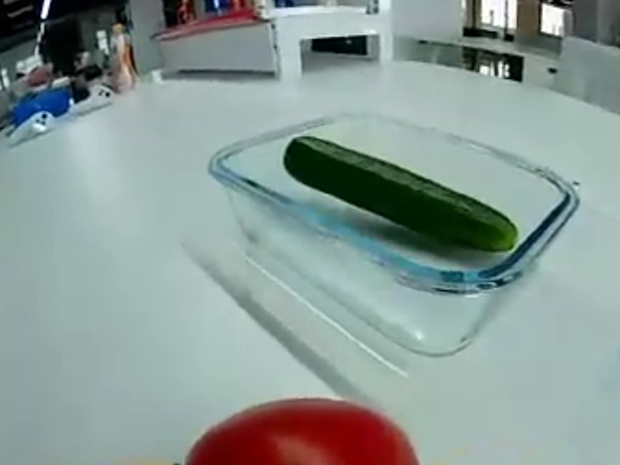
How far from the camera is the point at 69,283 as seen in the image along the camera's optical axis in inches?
9.41

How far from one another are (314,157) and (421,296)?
0.109 meters

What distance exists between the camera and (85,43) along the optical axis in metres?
5.242

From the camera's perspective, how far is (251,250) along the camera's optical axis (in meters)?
0.254

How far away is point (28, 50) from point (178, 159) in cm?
719.5

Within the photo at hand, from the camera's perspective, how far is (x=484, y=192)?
0.241 meters

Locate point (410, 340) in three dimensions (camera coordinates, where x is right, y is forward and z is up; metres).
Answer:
(0.049, 0.178, -0.051)

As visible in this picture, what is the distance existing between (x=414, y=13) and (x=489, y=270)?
2901mm

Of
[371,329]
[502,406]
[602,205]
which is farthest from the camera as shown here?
[602,205]

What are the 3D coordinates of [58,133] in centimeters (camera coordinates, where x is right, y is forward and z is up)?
(-56.3, 73.1, 24.5)

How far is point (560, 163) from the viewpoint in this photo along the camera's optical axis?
370 millimetres

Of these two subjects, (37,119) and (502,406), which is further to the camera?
(37,119)

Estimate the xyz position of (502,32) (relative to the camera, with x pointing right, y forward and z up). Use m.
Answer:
(2.720, 4.519, 2.933)

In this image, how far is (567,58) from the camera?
0.792 m

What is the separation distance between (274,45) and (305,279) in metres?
0.744

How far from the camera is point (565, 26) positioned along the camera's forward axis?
3913 millimetres

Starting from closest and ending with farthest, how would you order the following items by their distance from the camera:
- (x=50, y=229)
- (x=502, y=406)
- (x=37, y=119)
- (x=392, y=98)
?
(x=502, y=406) < (x=50, y=229) < (x=392, y=98) < (x=37, y=119)

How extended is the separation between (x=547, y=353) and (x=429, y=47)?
117.29 inches

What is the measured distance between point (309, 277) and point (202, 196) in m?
0.155

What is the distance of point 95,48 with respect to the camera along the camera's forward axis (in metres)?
5.335

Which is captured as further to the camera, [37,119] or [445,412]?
[37,119]

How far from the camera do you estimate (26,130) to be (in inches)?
29.79

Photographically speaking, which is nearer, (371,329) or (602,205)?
(371,329)
